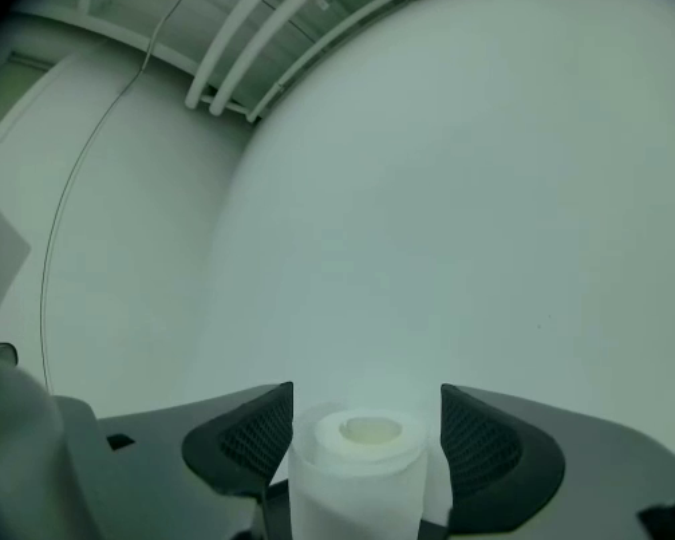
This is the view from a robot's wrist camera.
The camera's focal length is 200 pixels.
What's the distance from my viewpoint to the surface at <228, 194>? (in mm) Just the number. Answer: 1034
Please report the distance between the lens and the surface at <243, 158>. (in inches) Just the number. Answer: 44.1
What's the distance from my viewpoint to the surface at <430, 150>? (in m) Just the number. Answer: 0.209
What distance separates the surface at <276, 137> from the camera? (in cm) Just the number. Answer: 71.8
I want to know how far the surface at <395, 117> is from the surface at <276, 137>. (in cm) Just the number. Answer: 61.5
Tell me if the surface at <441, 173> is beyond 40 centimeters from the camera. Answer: no
